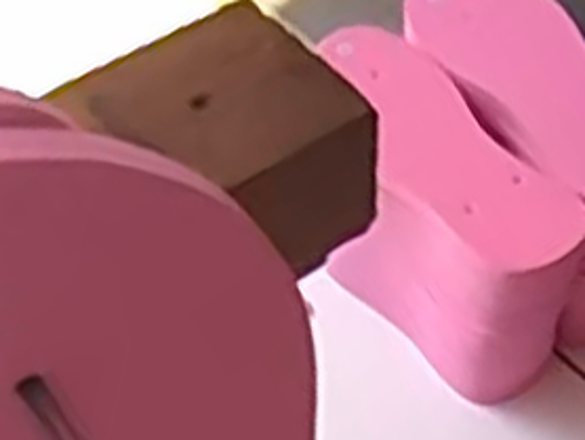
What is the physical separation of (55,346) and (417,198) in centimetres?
56.8

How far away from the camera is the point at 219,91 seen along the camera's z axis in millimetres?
321

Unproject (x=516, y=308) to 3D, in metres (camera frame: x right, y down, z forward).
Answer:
(0.136, 0.053, 0.830)

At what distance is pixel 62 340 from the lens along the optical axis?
263 millimetres

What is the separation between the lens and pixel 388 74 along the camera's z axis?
2.954ft

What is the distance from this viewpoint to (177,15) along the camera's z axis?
4.278ft

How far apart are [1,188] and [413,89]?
2.194 ft

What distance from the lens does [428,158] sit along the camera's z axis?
0.842 meters

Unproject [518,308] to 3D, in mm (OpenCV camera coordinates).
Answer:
(137, 53, 830)

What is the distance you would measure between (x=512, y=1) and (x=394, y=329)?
0.792 ft

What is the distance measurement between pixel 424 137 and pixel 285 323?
0.568 m

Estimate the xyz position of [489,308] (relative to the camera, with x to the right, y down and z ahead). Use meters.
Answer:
(0.119, 0.053, 0.831)

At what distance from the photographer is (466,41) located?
912 mm

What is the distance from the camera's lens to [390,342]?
969mm

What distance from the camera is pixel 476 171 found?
2.749ft

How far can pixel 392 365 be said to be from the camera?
0.958m
